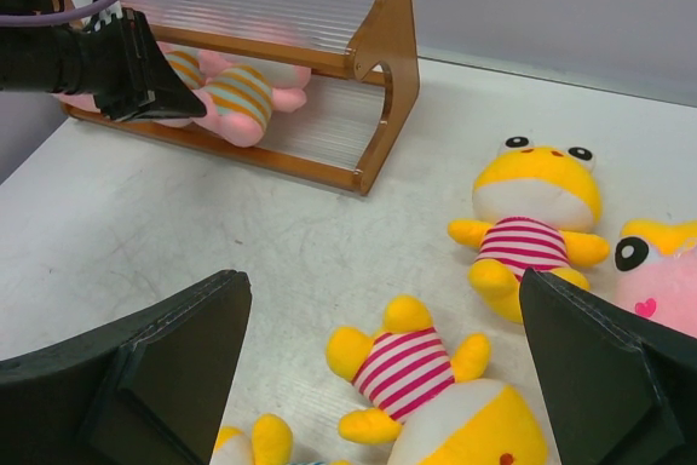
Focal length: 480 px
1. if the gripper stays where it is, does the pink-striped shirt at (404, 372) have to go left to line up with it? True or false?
True
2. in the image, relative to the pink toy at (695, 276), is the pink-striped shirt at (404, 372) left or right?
Left
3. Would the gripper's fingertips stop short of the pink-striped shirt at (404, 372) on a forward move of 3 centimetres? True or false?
True
